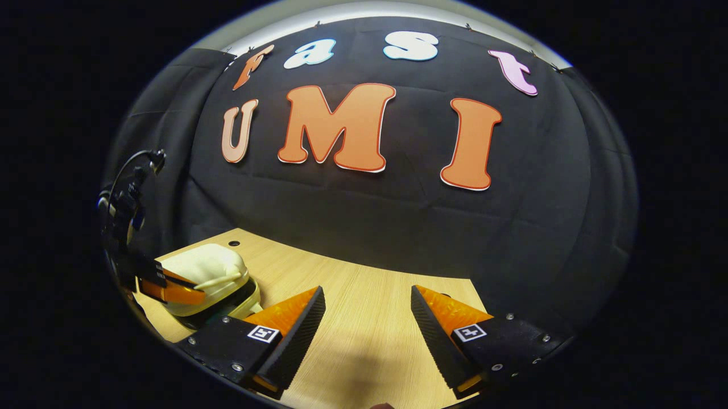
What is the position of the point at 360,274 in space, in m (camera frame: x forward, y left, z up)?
(0.586, 0.023, -0.246)

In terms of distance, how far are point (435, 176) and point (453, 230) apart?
193 mm

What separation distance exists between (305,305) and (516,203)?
0.598 m

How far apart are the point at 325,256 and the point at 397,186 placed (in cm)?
39.8

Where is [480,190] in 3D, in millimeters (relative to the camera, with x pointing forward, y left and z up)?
(444, -315, 60)

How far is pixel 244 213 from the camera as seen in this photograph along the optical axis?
2.192 ft

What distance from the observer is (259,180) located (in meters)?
0.589

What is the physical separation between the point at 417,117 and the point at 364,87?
0.612ft

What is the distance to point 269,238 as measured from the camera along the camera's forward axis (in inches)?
27.09

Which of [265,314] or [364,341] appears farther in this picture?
[364,341]

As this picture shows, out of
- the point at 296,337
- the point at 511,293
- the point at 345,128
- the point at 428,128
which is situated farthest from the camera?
the point at 511,293

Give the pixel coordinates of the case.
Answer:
(207, 272)

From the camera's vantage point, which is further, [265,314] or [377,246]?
[377,246]

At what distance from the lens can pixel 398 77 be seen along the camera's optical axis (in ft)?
1.276

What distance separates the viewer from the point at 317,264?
0.605 meters

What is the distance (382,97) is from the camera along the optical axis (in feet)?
1.369

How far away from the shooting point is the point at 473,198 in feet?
1.501

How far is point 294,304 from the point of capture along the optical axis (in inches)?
4.21
